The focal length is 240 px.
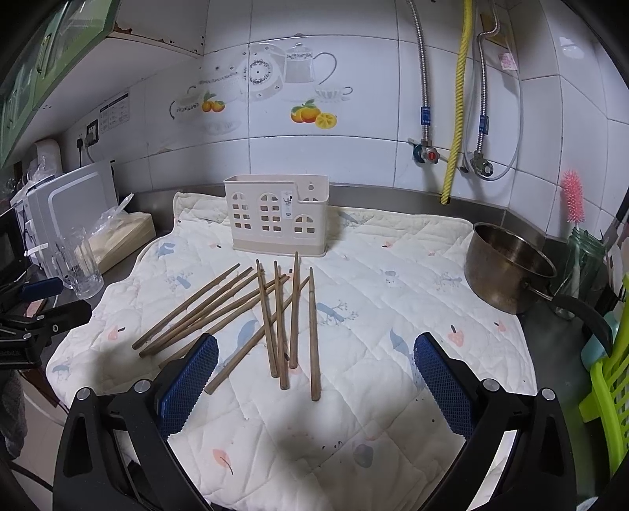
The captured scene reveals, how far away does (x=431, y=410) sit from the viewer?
0.19 metres

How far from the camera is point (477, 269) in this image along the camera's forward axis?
33.6cm

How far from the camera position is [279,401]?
207 mm

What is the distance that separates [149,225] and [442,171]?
75.6 cm

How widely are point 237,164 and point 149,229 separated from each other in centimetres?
30.4

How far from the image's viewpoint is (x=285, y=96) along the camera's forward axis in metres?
0.43

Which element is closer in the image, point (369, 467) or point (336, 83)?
point (369, 467)

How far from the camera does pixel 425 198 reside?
483 millimetres

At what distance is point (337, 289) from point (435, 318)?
0.15m

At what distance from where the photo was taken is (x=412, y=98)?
0.39 meters

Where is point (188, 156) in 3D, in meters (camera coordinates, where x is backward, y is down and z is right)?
(-0.522, -0.288, -0.325)

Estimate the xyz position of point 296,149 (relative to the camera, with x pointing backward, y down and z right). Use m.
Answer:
(-0.491, -0.262, -0.038)

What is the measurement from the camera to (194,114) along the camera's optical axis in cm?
46.1

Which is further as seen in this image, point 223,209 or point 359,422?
point 223,209

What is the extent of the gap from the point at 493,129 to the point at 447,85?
5.73 inches

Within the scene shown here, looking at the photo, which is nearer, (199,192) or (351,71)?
(351,71)

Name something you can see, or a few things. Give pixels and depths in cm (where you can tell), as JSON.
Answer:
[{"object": "green rack", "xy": [609, 374]}, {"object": "metal pot", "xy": [507, 267], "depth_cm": 27.7}, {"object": "pink brush", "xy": [573, 198]}]

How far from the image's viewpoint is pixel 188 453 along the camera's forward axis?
14.6cm
